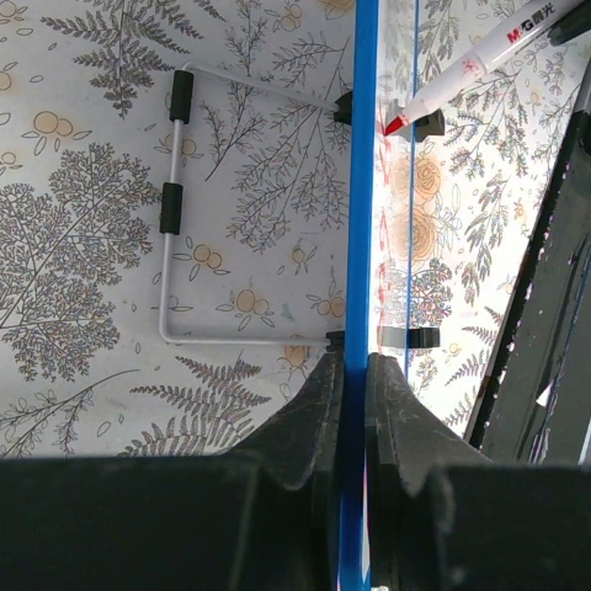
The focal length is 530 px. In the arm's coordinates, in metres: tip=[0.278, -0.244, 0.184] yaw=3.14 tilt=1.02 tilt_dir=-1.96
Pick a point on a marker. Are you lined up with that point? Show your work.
Marker: at (452, 85)
Going straight down, the gripper lands at: (206, 344)
Offset right in the picture ≈ 0.028 m
Offset up in the picture ≈ 0.085 m
Picture right, in the arm's axes = (cos(yaw), sin(yaw)) = (cos(3.14), sin(3.14)) = (-1.000, 0.002)
Picture up, in the arm's axes = (-sin(yaw), cos(yaw)) = (-0.002, -1.000)
Move = offset right × picture right + offset up × picture up = 0.028 × (-1.000, 0.002) + 0.085 × (-0.002, -1.000) = (-0.028, -0.085) m
New position = tip + move = (0.278, -0.244) + (-0.028, -0.085) = (0.250, -0.329) m
Length of the move = √((-0.028)² + (-0.085)²) = 0.089 m
Lined up (within 0.02 m)? 0.089 ≥ 0.02, so no
